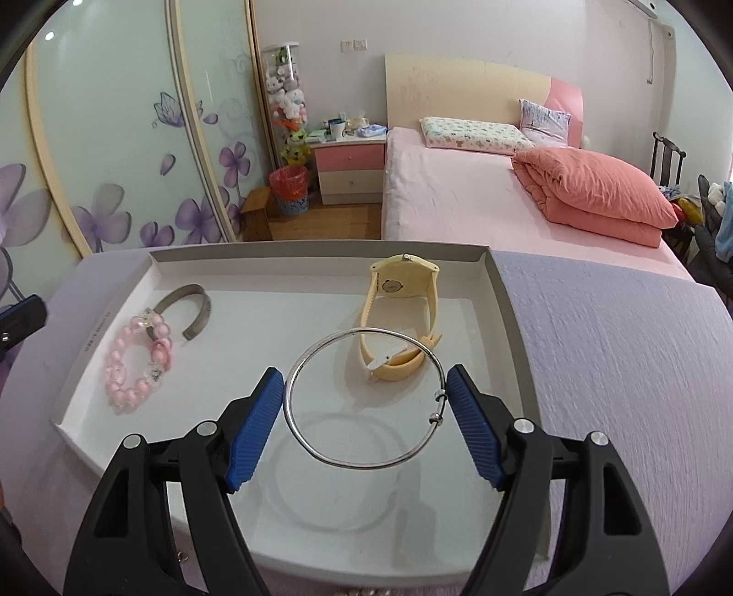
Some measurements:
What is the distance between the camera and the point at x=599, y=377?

Approximately 147 millimeters.

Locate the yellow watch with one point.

x=403, y=317

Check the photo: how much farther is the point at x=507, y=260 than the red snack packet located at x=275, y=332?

There isn't a red snack packet in this view.

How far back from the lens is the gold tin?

I can't answer that: there isn't a gold tin in the photo.

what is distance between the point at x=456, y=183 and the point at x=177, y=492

Approximately 1202 millimeters.

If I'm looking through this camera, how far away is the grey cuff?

Approximately 216 millimeters.

